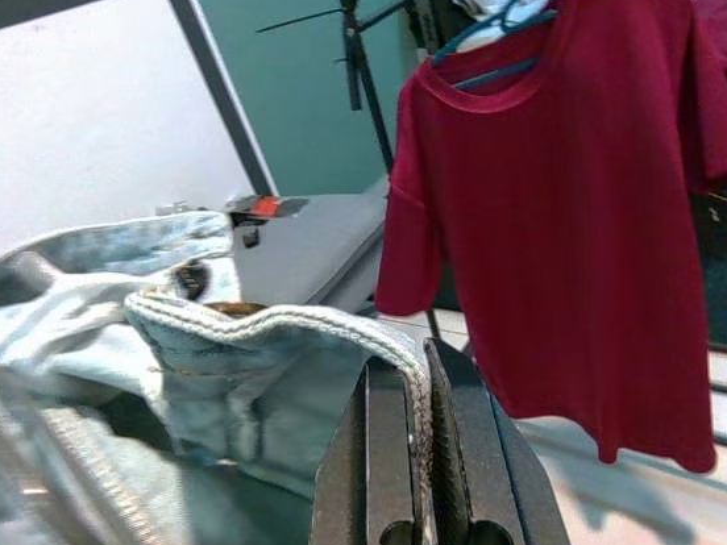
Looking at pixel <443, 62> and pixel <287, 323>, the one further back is pixel <443, 62>.
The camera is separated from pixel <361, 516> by 6.6 cm.
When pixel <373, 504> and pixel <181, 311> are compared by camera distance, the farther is pixel <181, 311>.
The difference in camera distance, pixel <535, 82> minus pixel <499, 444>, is 51.0 cm.
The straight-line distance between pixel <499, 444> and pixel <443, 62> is 59.1 cm.
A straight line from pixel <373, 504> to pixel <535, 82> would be 60.2 cm long.
